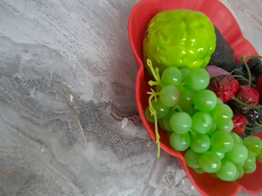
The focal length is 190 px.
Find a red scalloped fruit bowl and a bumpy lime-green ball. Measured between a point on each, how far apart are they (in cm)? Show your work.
Red scalloped fruit bowl: pixel (222, 192), depth: about 19.3 cm
Bumpy lime-green ball: pixel (179, 37), depth: about 18.1 cm
Difference across the image: about 14.9 cm
Depth difference = 19.3 - 18.1 = 1.2 cm
Straight-line distance = sqrt(difference across the image^2 + depth difference^2) = sqrt(14.9^2 + 1.2^2) = 14.9 cm
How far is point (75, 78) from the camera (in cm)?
19.5
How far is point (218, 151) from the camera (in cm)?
17.1
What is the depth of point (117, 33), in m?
0.23
